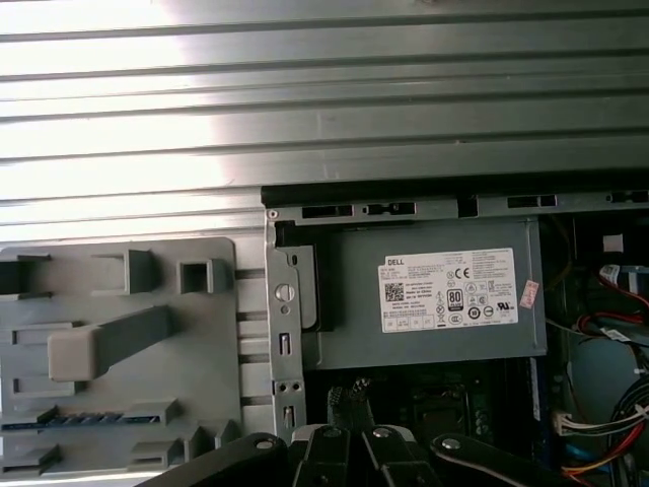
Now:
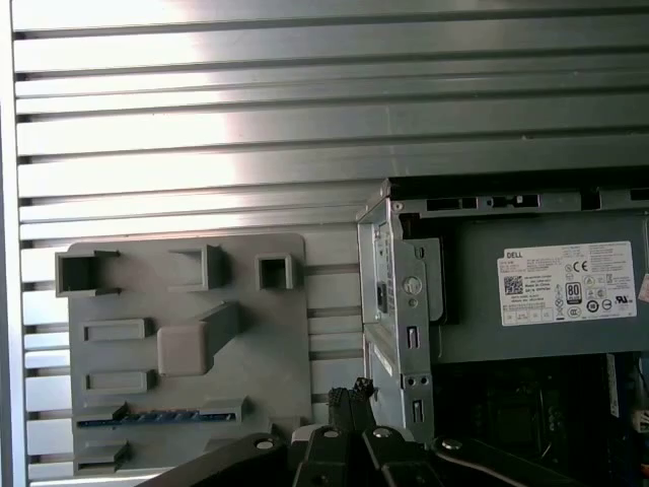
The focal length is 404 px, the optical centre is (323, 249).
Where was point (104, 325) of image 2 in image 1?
[32, 328]
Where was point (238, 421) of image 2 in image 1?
[163, 424]
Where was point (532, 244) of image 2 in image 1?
[414, 250]
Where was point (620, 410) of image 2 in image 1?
[541, 414]
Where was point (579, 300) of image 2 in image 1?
[461, 307]
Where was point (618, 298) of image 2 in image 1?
[499, 305]
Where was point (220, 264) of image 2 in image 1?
[150, 268]
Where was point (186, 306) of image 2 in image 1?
[116, 310]
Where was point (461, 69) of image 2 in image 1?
[393, 74]
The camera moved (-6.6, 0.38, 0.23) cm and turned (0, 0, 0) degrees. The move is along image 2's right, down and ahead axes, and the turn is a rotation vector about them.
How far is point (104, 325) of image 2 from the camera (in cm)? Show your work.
Same point in image 1: (32, 328)
Lens distortion: small
With the camera's turn undone = (32, 328) rotated by (0, 0, 0) degrees = (32, 328)
Disparity in x = 32 - 104 = -72 px
Pixels from centre = 32 - 323 = -291 px
Depth = (focal length · move right - pixels from centre · move ahead) / disparity = (404 · (-6.6) - (-291) · 0.23) / (-72) = (-2666.4 - (-66.93)) / (-72) = -2599.47 / (-72) = 36.1 cm
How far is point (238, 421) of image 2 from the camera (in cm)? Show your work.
Same point in image 1: (163, 424)
Lens distortion: small
With the camera's turn undone = (163, 424) rotated by (0, 0, 0) degrees = (163, 424)
Disparity in x = 163 - 238 = -75 px
Pixels from centre = 163 - 323 = -160 px
Depth = (focal length · move right - pixels from centre · move ahead) / disparity = (404 · (-6.6) - (-160) · 0.23) / (-75) = (-2666.4 - (-36.8)) / (-75) = -2629.6 / (-75) = 35.1 cm
